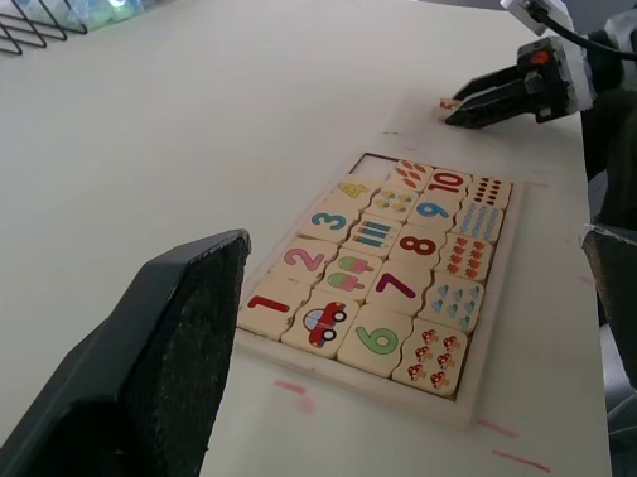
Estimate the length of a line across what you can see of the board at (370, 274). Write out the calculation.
Real size: about 12.8 cm
Edge pixels: (272, 251), (497, 305)
Size in pixels = sqrt((497 - 272)^2 + (305 - 251)^2) = 231 px
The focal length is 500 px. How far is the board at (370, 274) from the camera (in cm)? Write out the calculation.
Distance from the camera = focal length * real size / size in pixels = 500 * 12.8 / 231 = 27.7 cm
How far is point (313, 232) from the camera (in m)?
0.30
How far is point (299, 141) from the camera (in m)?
0.40
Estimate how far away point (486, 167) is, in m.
0.38
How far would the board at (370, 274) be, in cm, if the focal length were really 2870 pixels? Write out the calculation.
Distance from the camera = focal length * real size / size in pixels = 2870 * 12.8 / 231 = 159.0 cm
